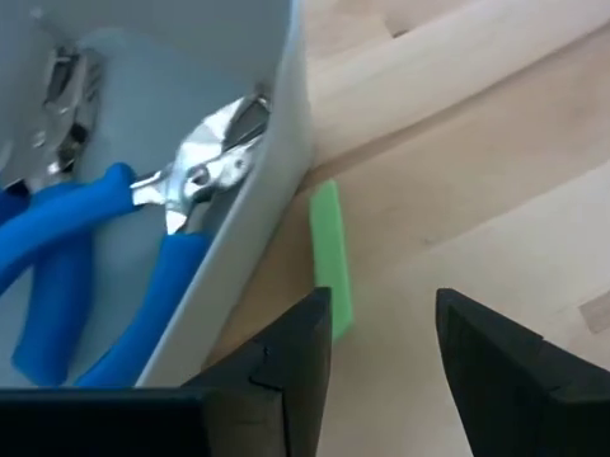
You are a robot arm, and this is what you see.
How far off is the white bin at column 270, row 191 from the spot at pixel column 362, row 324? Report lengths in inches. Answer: 2.5 inches
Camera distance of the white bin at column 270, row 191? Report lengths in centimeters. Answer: 14.1 centimeters
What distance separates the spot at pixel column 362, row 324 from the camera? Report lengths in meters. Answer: 0.161 meters
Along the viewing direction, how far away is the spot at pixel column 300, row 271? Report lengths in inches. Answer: 6.6 inches
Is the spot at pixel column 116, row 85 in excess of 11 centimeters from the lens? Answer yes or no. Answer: yes
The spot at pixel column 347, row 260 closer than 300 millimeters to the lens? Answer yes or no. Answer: yes
